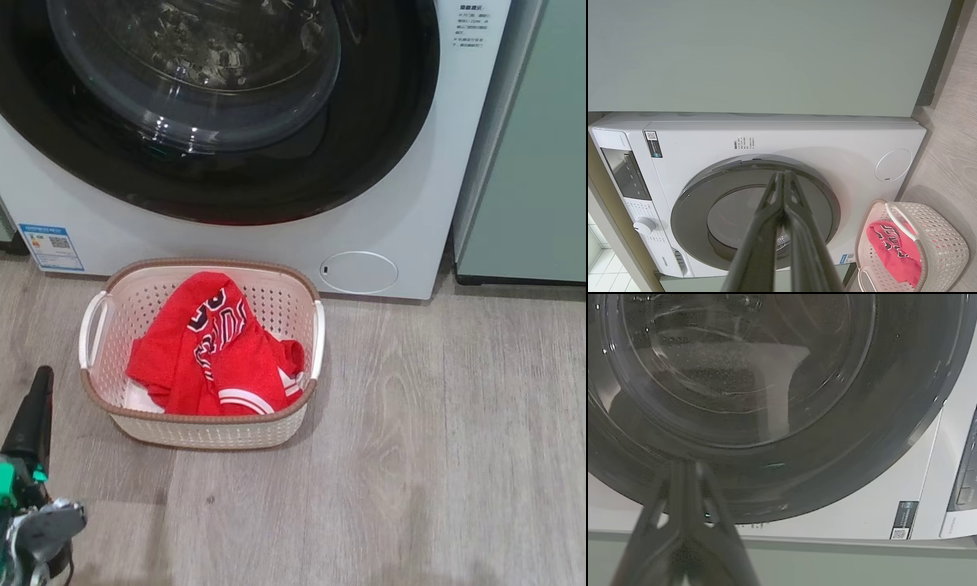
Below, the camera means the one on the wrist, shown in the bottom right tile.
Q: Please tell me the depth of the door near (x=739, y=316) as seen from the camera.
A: 495 mm.
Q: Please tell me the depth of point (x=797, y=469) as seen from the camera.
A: 537 mm.
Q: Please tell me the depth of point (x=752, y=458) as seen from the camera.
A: 532 mm.
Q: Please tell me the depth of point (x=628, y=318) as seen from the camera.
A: 485 mm.
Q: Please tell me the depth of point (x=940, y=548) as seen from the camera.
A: 670 mm.
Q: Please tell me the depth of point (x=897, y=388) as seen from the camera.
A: 490 mm.
